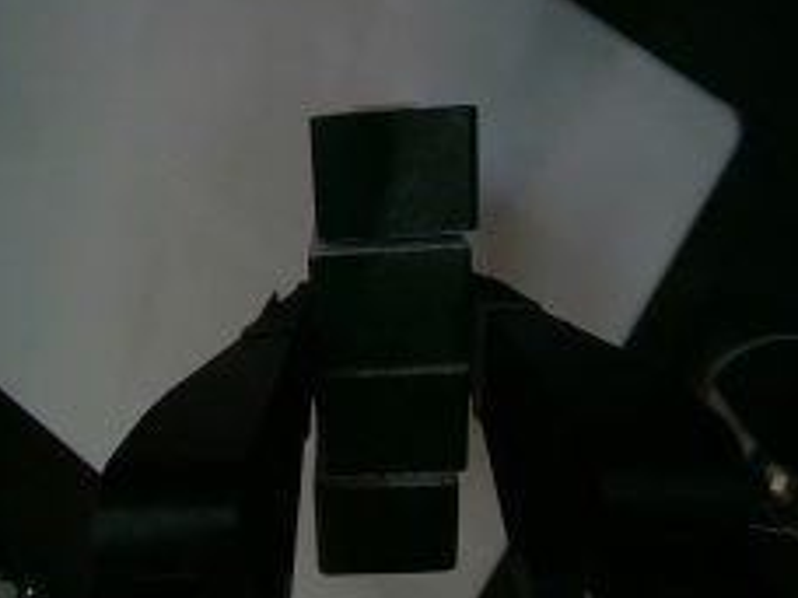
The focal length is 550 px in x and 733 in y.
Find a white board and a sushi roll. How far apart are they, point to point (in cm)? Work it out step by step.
White board: at (159, 145), depth: about 26.9 cm
Sushi roll: at (397, 173), depth: about 12.0 cm
Difference across the image: about 11.0 cm
Depth difference = 26.9 - 12.0 = 14.9 cm
Total distance = sqrt(difference across the image^2 + depth difference^2) = sqrt(11.0^2 + 14.9^2) = 18.5 cm
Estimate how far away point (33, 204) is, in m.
0.295
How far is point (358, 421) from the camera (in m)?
0.126
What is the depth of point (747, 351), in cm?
21.0
